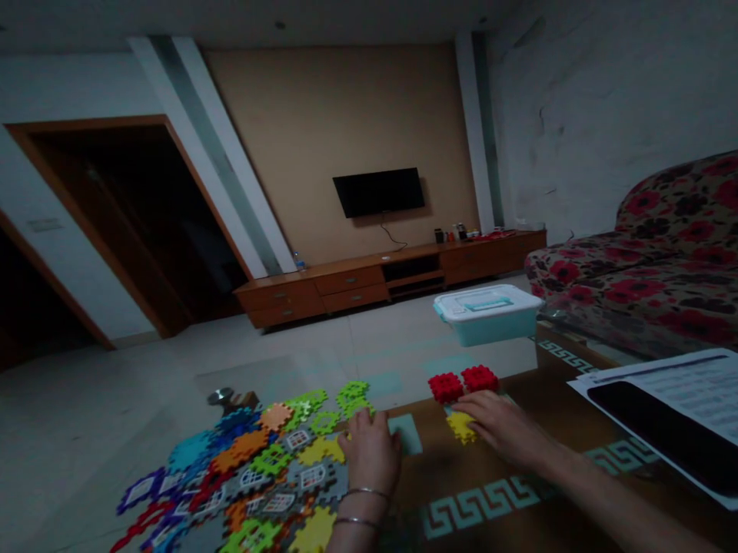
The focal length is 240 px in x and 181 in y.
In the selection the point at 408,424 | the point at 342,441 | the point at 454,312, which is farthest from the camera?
the point at 454,312

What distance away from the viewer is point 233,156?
5.973 ft

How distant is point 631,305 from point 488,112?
2333 millimetres

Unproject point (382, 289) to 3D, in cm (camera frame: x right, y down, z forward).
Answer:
(11.7, 13.7, 199.8)

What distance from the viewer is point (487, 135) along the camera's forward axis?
2.04 meters

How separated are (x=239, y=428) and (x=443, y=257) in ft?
5.89

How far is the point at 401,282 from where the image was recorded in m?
2.00

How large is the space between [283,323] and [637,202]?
99.44 inches

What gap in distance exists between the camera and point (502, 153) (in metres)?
2.08

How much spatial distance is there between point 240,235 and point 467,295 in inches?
78.52

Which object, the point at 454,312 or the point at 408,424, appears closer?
the point at 408,424

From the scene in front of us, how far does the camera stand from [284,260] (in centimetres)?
226.1

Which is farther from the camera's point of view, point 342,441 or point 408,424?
point 408,424

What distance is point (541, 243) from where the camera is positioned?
216.3 cm

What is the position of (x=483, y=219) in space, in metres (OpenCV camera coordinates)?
(1.193, -0.783, 2.389)

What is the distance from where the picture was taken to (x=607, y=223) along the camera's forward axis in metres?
1.63

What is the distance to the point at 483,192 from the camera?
91.47 inches

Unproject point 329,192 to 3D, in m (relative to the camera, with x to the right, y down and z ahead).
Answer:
(-0.322, -0.931, 2.054)

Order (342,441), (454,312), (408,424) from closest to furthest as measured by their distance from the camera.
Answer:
(342,441) → (408,424) → (454,312)

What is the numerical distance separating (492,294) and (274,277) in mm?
2093

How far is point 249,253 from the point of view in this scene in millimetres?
2168

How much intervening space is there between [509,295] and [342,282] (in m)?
1.43
